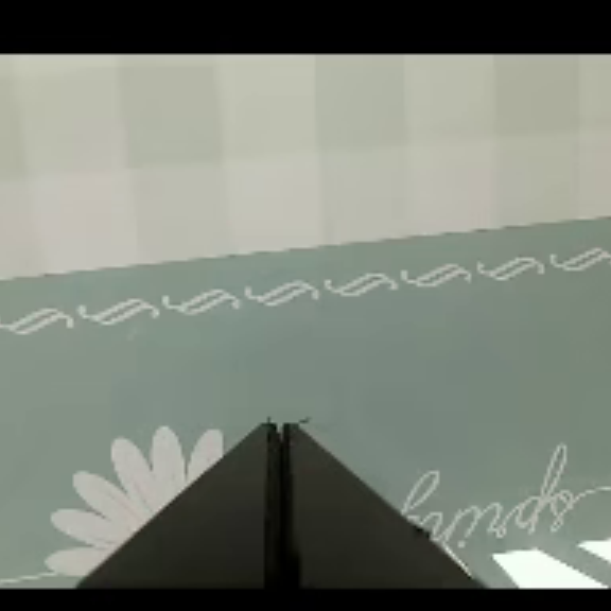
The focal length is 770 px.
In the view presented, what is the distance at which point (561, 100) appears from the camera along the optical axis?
1.114 ft

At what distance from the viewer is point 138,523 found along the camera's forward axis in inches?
13.28

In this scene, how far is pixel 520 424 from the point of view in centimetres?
36.2

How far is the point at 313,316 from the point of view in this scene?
0.335 metres

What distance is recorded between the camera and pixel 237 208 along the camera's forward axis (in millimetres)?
322

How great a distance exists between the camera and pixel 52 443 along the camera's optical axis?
32.3cm

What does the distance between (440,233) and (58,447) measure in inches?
7.48

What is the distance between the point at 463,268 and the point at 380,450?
0.298ft

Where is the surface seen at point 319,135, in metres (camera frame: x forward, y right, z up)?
(0.323, 0.006, 0.071)

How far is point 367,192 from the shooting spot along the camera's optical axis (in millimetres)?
331

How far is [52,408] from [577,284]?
241 mm

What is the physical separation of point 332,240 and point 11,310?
0.137 meters

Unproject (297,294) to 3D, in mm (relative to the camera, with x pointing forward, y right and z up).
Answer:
(332, -3, 5)

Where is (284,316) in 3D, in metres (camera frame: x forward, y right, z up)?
(0.333, -0.009, -0.005)

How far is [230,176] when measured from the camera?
1.046 feet

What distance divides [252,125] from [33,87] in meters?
0.087

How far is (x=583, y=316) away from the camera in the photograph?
0.359 metres

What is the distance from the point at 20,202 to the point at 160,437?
11.4cm
